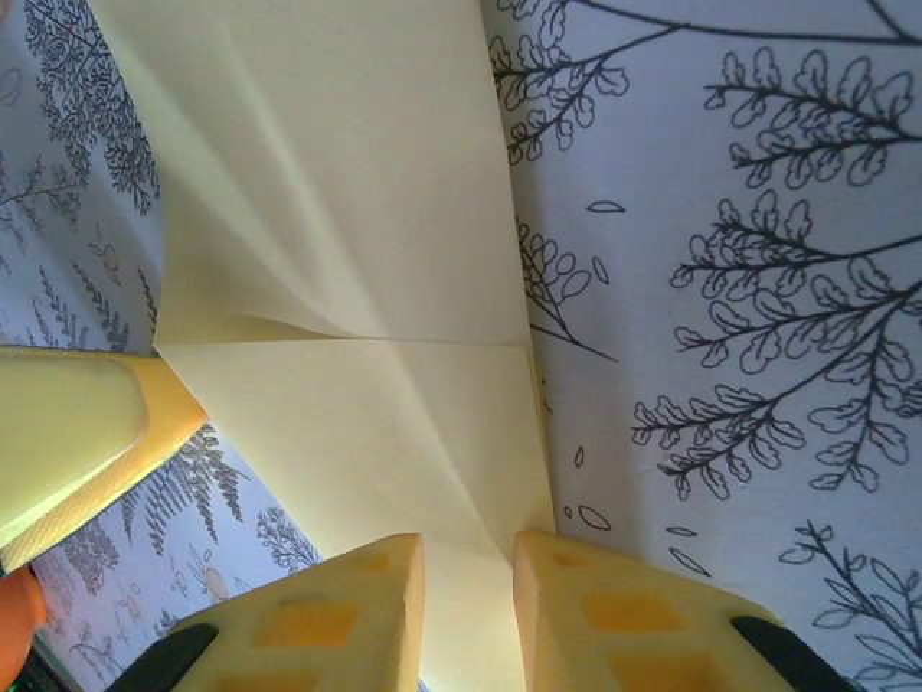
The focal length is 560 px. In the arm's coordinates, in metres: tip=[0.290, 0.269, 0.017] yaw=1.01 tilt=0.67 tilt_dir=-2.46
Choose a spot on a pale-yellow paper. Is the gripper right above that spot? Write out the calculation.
Pale-yellow paper: pixel (343, 323)
Spot straight below the gripper: (485, 549)
Offset right in the image ~ -0.029 m
Offset up in the image ~ 0.037 m
Image right, in the arm's axes = (cos(yaw), sin(yaw)) = (cos(1.01), sin(1.01)) = (0.532, 0.847)
Image up, in the arm's axes = (-sin(yaw), cos(yaw)) = (-0.847, 0.532)
Move = offset right * image right + offset up * image up = -0.029 * (0.532, 0.847) + 0.037 * (-0.847, 0.532) = (-0.047, -0.005) m
Goal = tip + move = (0.290, 0.269) + (-0.047, -0.005) = (0.243, 0.264) m
Length of the move = sqrt((-0.047)**2 + (-0.005)**2) = 0.047 m
Lined up (within 0.02 m)? 0.047 >= 0.02, so no
